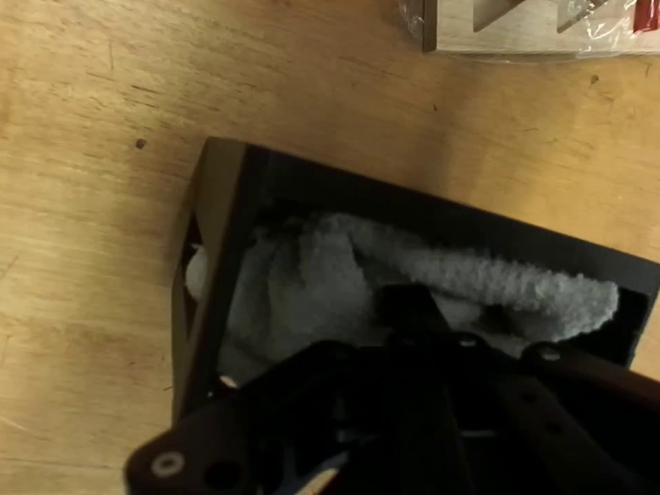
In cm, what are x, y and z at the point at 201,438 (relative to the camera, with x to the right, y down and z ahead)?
(-2.3, 3.5, 9.1)

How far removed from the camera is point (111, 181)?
22.8cm

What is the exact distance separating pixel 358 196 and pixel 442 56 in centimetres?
16.1

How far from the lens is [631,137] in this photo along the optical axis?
1.013ft

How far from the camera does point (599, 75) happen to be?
29.3 centimetres

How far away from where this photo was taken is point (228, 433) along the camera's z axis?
0.09 m

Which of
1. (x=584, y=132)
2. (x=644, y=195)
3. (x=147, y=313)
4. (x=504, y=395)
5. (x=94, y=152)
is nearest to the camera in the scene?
(x=504, y=395)

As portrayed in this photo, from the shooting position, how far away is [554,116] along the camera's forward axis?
0.29 meters

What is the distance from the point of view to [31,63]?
210 millimetres

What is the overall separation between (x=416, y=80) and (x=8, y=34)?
0.19 m

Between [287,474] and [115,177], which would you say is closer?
[287,474]

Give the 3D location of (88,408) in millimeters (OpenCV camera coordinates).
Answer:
(-120, 80, 247)

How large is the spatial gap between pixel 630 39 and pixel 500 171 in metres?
0.10

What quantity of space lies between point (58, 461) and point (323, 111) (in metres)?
0.22

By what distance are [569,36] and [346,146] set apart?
0.422 feet

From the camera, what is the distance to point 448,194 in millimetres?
281

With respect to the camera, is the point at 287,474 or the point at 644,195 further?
the point at 644,195

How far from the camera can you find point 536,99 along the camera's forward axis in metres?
0.28

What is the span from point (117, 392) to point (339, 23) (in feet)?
0.70

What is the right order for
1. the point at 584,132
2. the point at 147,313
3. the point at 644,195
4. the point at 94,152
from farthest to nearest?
the point at 644,195 → the point at 584,132 → the point at 147,313 → the point at 94,152

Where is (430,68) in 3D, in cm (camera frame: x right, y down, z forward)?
(5.2, -9.2, 26.2)

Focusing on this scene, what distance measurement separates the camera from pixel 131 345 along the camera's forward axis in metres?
0.25

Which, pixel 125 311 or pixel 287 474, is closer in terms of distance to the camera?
pixel 287 474
